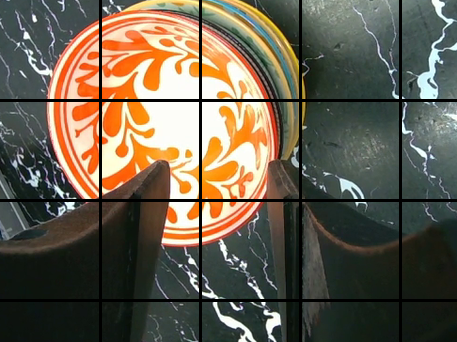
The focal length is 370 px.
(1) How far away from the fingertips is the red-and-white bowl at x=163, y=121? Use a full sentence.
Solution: The red-and-white bowl at x=163, y=121 is located 0.077 metres from the end effector's fingertips.
